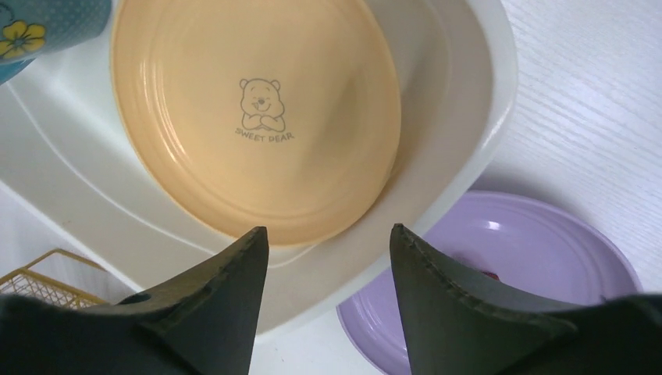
Would a small move of the gripper to the camera's right take it farther from the flowered mug @ (44, 25)?
yes

Would the purple plate @ (507, 233) mostly fit inside a crop of the image's right half?
yes

